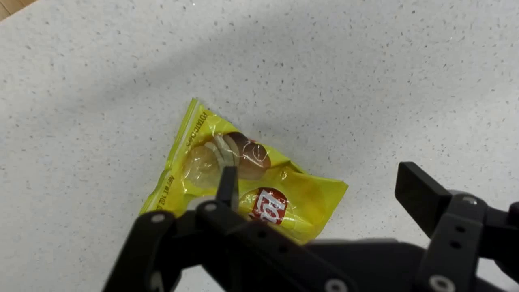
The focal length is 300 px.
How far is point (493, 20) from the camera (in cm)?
24.5
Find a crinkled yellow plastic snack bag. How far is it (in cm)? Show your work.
Pixel: (289, 198)
Endpoints: (168, 156), (322, 227)
Size in pixels = √((322 − 168)² + (227 − 156)²) = 170 px
Actual size ≈ 15.7 cm
Depth = focal length × actual size / size in pixels = 300 × 15.7 / 170 = 27.7 cm
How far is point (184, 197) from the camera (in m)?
0.266
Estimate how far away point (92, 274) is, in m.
0.329
